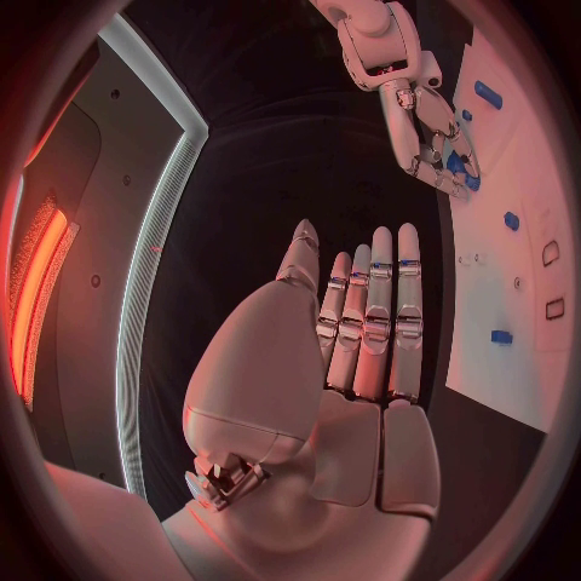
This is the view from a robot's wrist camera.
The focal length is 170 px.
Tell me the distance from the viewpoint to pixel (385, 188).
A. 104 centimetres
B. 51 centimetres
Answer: B
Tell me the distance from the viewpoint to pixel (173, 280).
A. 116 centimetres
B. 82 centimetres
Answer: B
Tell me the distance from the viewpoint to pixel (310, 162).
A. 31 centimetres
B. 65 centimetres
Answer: B
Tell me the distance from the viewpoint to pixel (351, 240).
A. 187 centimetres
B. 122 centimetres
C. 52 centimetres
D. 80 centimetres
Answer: C
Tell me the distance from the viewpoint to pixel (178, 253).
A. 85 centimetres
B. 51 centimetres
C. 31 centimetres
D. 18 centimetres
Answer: A
